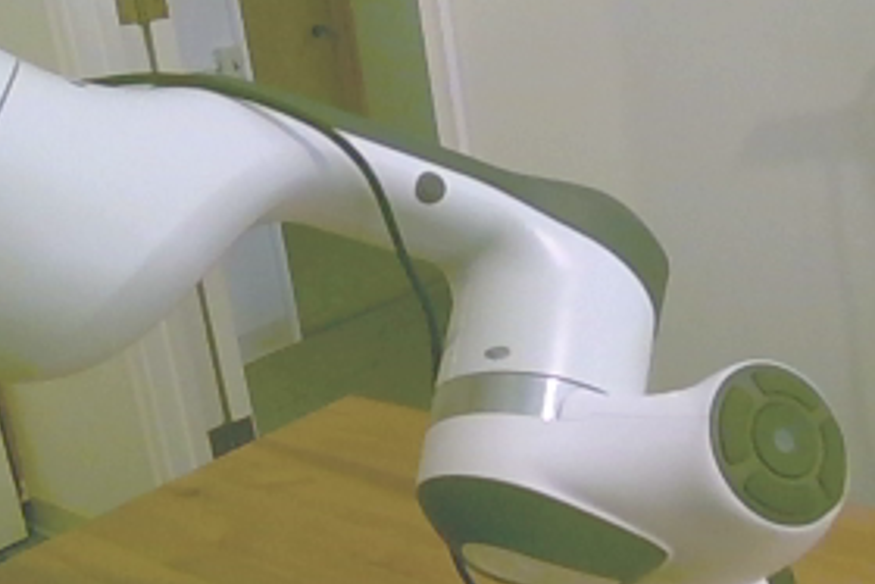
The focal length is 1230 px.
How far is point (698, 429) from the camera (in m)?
0.487
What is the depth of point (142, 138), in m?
0.426
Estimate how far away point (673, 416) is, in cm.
49.4
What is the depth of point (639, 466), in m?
0.491
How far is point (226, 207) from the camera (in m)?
0.447
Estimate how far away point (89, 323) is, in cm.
40.9
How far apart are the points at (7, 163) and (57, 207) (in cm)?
2.0
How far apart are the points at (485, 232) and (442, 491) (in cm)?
11.6
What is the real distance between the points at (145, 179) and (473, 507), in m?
0.186
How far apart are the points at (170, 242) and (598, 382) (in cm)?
19.1
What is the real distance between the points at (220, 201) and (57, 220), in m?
0.063
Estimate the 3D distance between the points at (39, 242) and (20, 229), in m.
0.007
